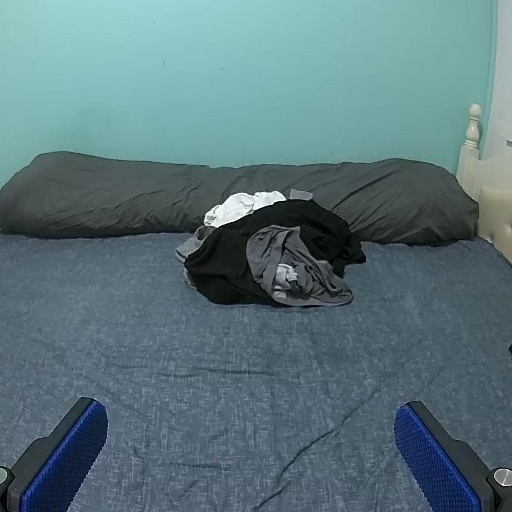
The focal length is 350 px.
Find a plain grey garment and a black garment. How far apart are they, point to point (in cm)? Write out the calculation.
Plain grey garment: pixel (272, 248), depth ~ 88.3 cm
Black garment: pixel (218, 266), depth ~ 86.3 cm
Gap across the image ~ 14.1 cm
Depth gap = 88.3 - 86.3 = 2.0 cm
Distance = sqrt(gap across the image**2 + depth gap**2) = sqrt(14.1**2 + 2.0**2) = 14.2 cm
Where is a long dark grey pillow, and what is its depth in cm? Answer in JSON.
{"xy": [66, 194], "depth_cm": 102.5}
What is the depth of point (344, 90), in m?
1.16
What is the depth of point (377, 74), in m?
1.12
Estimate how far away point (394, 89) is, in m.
1.15
